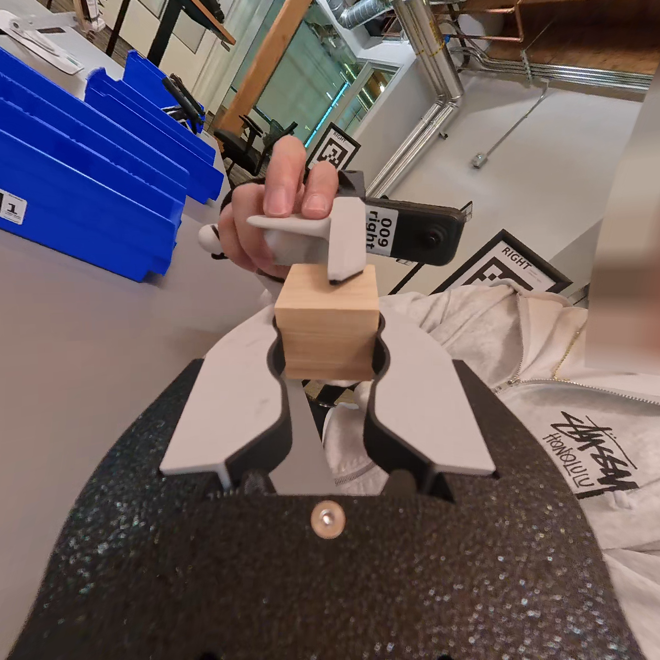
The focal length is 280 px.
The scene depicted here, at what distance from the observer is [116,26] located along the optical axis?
107.69 inches

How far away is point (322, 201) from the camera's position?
143 mm

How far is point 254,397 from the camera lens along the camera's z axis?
77mm

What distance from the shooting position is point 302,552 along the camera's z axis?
4.5cm

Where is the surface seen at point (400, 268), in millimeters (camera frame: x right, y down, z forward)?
(827, -718, 3240)

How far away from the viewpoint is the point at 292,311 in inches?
4.06

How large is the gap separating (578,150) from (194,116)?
309.4 centimetres

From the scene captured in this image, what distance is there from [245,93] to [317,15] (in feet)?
9.93

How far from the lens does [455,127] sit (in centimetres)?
333.5

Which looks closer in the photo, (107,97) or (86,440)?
(86,440)

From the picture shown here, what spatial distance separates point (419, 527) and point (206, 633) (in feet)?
0.11

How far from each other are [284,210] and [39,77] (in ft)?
1.54

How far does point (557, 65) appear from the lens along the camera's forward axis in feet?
7.99

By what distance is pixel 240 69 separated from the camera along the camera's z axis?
4647 mm

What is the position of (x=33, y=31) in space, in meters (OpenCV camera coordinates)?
(-0.818, -0.826, 0.765)

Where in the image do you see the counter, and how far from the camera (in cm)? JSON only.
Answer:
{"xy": [89, 321], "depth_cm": 27.9}

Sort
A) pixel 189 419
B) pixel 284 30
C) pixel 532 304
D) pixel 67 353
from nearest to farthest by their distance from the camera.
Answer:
pixel 189 419, pixel 67 353, pixel 532 304, pixel 284 30

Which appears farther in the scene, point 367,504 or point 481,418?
point 481,418
